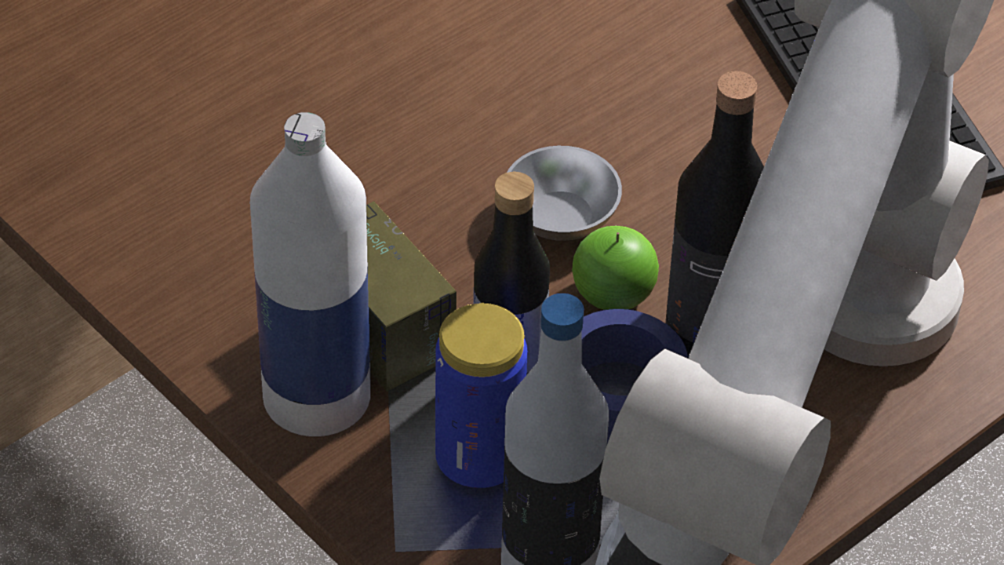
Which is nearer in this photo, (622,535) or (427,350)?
(622,535)

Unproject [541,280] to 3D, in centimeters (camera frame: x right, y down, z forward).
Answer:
(3.1, -0.2, 229.6)

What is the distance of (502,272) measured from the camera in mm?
2282

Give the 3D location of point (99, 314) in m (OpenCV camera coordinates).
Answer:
(-0.338, 0.027, 2.454)

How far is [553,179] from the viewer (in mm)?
2551

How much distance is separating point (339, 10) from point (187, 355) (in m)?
0.434

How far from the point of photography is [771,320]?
1953mm

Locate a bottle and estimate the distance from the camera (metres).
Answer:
(311, 285), 2.232 metres

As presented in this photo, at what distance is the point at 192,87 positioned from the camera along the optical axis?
263.4 cm

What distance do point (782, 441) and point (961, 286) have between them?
1.949ft

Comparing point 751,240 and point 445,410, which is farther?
point 445,410

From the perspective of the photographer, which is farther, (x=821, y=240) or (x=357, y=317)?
(x=357, y=317)

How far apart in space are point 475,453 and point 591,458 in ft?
0.574

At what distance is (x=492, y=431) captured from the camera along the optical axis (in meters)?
2.278

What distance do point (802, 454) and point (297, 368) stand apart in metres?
0.537

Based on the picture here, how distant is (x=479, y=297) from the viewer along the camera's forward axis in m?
2.313

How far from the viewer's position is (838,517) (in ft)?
7.626

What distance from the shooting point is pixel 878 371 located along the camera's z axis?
2426mm
